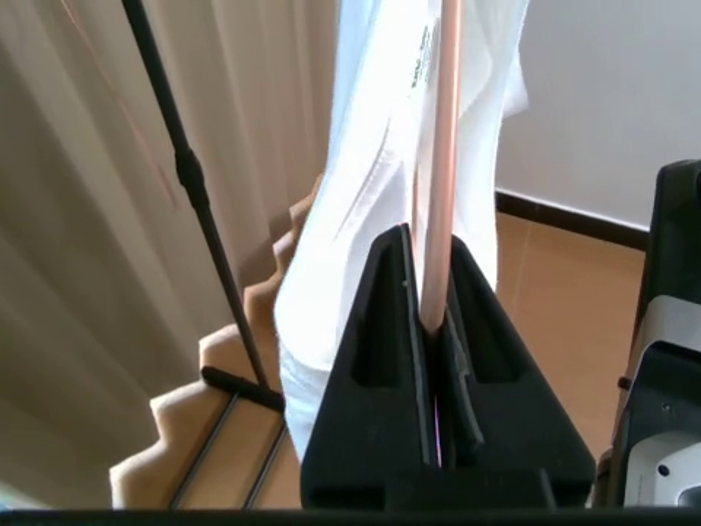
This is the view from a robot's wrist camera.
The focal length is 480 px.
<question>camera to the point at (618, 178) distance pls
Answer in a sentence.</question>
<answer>The point at (618, 178) lies at roughly 1.508 m from the camera.</answer>
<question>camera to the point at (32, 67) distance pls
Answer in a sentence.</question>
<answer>The point at (32, 67) lies at roughly 0.678 m from the camera.</answer>
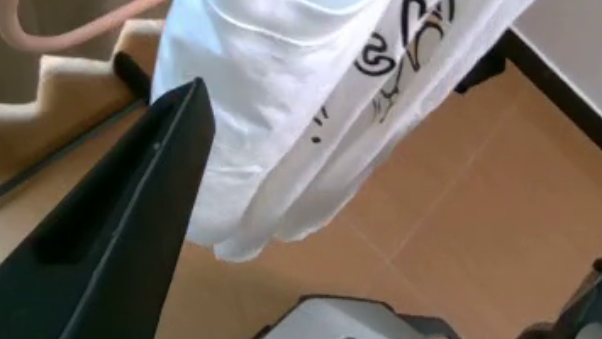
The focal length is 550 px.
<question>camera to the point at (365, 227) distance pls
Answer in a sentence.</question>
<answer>The point at (365, 227) lies at roughly 1.347 m from the camera.</answer>
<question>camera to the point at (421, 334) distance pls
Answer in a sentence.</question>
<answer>The point at (421, 334) lies at roughly 1.016 m from the camera.</answer>
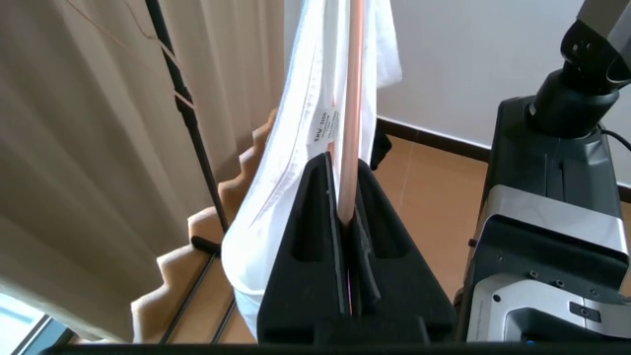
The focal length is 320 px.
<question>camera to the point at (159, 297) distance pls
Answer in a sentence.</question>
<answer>The point at (159, 297) lies at roughly 1.184 m from the camera.</answer>
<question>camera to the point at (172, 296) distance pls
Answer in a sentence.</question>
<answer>The point at (172, 296) lies at roughly 1.188 m from the camera.</answer>
